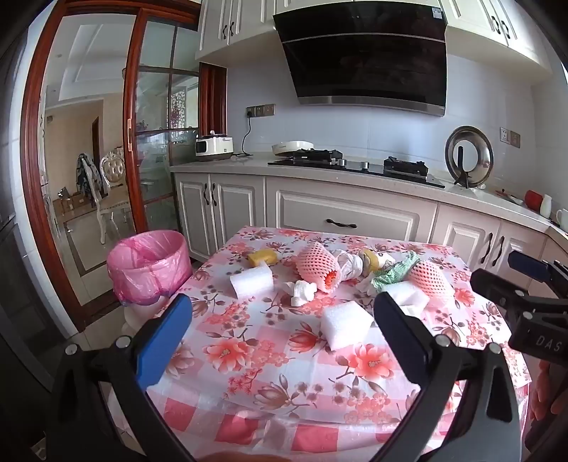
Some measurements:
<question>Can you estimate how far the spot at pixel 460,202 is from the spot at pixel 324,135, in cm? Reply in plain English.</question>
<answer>The spot at pixel 324,135 and the spot at pixel 460,202 sit about 97 centimeters from each other.</answer>
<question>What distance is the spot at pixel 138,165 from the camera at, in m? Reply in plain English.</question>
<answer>The camera is separated from the spot at pixel 138,165 by 1.21 meters.</answer>
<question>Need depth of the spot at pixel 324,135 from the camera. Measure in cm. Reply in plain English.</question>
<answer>In this image, the depth of the spot at pixel 324,135 is roughly 131 centimeters.</answer>
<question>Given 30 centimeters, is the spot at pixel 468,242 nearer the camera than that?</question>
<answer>No</answer>
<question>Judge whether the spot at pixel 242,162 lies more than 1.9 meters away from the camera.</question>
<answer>No</answer>
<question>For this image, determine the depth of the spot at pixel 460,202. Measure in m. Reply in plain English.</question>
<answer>In this image, the depth of the spot at pixel 460,202 is roughly 0.56 meters.</answer>
